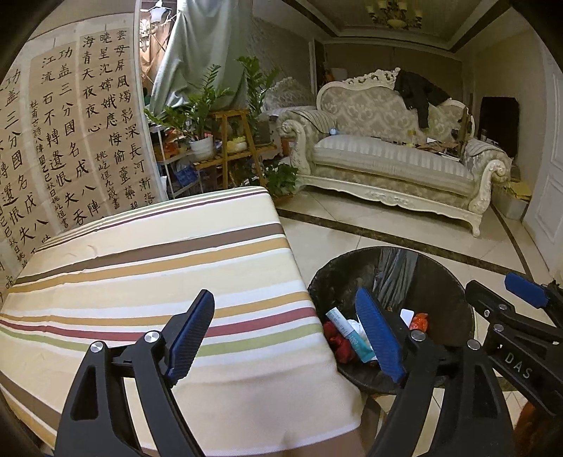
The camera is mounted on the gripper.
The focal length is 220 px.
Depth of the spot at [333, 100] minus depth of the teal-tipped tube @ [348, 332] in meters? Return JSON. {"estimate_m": 1.51}
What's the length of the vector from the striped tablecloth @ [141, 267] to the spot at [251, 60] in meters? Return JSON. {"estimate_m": 1.23}
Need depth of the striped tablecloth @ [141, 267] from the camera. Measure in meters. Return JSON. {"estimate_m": 0.26}
